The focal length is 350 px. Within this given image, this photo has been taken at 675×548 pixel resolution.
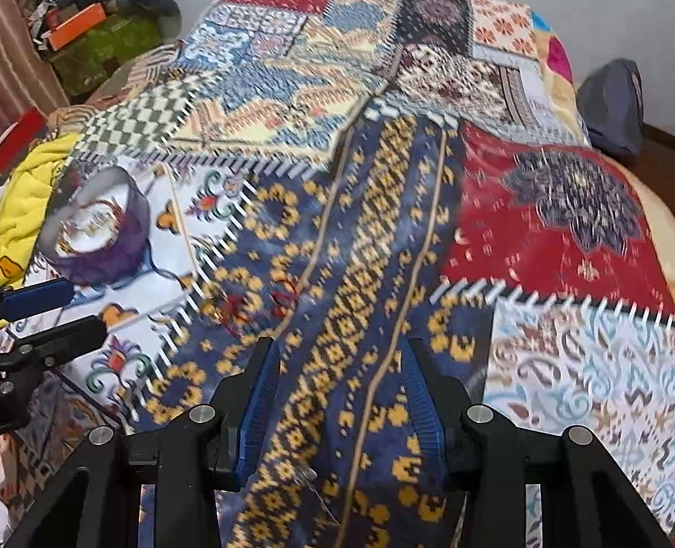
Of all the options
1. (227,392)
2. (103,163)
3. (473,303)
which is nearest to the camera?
(227,392)

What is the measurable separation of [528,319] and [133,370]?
0.224 meters

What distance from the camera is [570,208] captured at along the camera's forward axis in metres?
0.180

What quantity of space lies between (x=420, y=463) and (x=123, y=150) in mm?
372

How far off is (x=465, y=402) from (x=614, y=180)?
237 millimetres

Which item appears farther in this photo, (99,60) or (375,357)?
(99,60)

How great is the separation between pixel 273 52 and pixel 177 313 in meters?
0.522

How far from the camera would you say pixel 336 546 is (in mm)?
123

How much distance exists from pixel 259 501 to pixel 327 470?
0.038 m

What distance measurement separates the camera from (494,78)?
1.486ft

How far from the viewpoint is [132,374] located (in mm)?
182

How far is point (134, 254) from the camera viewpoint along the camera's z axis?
221 millimetres

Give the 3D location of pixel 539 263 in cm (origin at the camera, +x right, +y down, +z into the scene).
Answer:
(10.8, -0.5, 16.3)

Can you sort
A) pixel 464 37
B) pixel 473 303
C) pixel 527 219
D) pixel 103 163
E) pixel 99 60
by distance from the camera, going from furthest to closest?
pixel 99 60
pixel 464 37
pixel 103 163
pixel 527 219
pixel 473 303

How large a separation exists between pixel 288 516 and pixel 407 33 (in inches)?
26.19

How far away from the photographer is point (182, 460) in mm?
62

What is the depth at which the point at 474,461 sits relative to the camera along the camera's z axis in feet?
0.210

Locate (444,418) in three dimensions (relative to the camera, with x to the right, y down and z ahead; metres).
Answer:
(0.026, 0.036, 0.077)

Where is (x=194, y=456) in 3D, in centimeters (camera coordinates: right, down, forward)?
(-3.1, 4.0, 6.4)

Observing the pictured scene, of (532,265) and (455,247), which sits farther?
(455,247)

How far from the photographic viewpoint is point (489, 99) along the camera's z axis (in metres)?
0.422

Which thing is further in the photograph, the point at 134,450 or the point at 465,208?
the point at 465,208

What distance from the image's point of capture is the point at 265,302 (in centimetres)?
20.8
